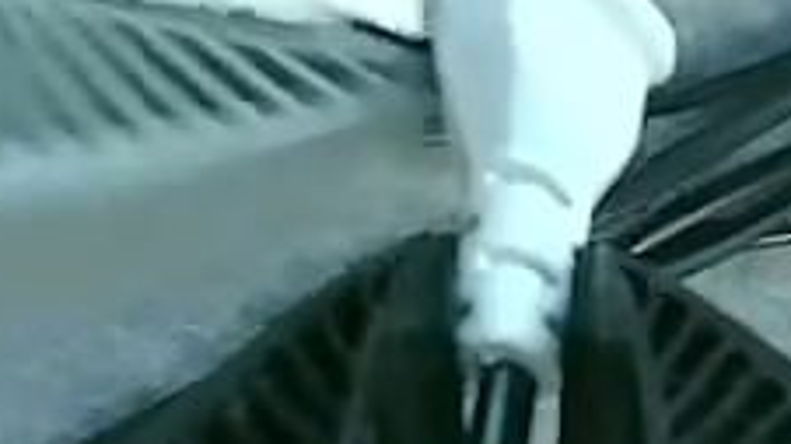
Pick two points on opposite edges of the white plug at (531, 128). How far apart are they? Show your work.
Real span ≈ 1.8 cm
Endpoints: (449, 137), (640, 117)
Apparent span = sqrt((640 - 449)^2 + (137 - 117)^2) = 192 px
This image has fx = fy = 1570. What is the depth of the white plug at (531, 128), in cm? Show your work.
Distance = focal length * real span / apparent span = 1570 * 1.8 / 192 = 14.7 cm
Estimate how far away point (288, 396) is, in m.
0.108
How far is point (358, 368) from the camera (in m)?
0.111
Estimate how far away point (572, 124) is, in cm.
13.6
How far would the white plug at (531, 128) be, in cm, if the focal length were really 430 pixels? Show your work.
Distance = focal length * real span / apparent span = 430 * 1.8 / 192 = 4.0 cm
